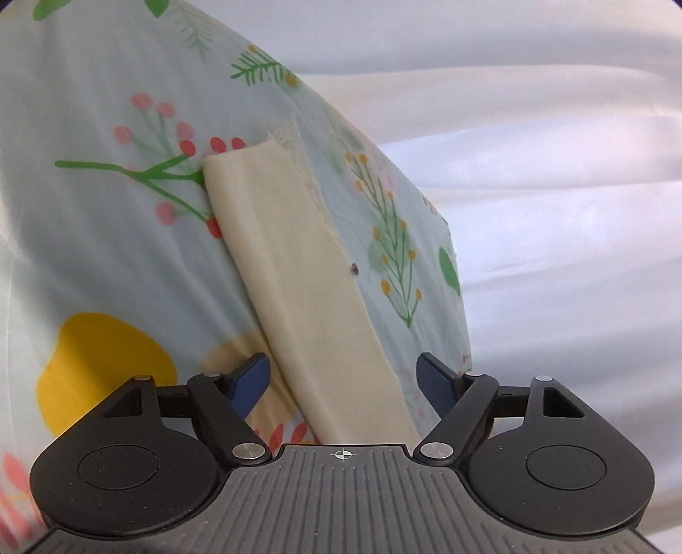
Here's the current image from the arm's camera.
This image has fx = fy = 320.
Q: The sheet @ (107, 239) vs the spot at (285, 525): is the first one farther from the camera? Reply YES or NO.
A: YES.
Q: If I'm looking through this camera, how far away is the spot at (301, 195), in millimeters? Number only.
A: 204
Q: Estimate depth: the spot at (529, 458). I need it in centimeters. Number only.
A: 5.2
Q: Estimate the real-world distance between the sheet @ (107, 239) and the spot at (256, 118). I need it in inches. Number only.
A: 5.1
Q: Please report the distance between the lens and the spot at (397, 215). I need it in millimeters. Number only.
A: 328
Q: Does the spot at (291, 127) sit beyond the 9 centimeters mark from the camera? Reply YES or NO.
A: YES.
